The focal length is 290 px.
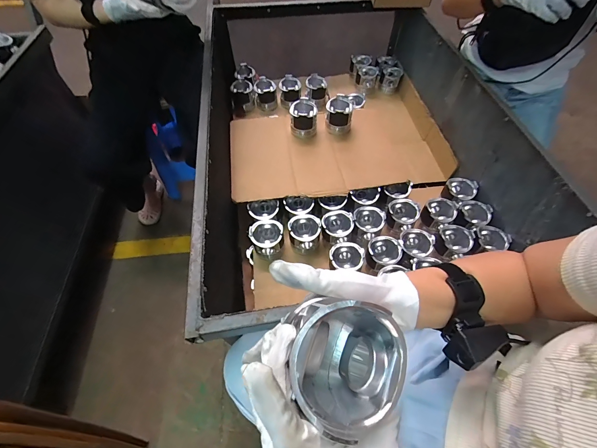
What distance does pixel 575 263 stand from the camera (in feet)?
0.815

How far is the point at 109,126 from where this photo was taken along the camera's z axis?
111.7cm

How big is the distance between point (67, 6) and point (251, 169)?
613mm

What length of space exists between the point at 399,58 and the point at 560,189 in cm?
93.2

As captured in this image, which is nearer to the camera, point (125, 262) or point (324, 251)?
point (324, 251)

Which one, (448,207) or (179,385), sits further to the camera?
(179,385)

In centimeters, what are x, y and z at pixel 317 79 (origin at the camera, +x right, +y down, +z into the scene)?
(7.6, -56.7, 114.4)

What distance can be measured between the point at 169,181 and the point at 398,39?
1159 millimetres

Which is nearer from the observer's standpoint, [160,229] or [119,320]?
[119,320]

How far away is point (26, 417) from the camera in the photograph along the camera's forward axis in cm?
51.8

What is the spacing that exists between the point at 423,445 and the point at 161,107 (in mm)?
1220

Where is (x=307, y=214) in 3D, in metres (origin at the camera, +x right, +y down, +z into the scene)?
(0.025, -0.027, 0.778)

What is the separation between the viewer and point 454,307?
29.1 centimetres

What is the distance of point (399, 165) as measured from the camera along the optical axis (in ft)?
3.280

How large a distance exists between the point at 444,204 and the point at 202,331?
2.285 ft

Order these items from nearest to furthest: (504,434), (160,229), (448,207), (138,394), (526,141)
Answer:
1. (504,434)
2. (526,141)
3. (448,207)
4. (138,394)
5. (160,229)

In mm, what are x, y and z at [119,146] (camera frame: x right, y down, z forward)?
(-691, -300, 1170)

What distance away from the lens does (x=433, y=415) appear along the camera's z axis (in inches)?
13.54

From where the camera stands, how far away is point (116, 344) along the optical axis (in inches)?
41.97

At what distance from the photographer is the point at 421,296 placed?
0.949 ft

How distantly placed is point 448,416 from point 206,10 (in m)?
1.288

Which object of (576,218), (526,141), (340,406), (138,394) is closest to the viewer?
(340,406)

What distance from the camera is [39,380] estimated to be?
2.923 feet
